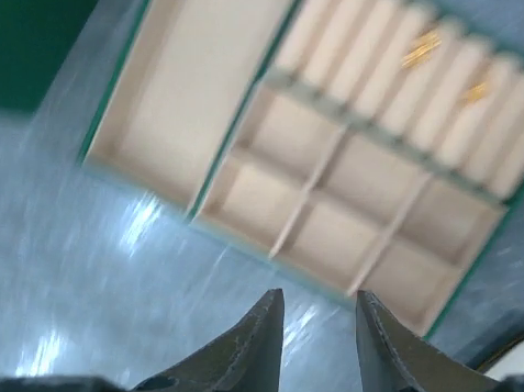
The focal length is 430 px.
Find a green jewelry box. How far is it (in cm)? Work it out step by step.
Pixel: (325, 119)
Edges: (139, 18), (509, 211)
Apparent size = sqrt((509 - 139)**2 + (211 - 18)**2) = 417 px
True size ~ 21.3 cm
Depth = focal length * true size / apparent size = 430 * 21.3 / 417 = 22.0 cm
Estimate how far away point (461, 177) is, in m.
0.223
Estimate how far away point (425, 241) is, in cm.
24.5
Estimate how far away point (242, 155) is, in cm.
23.3
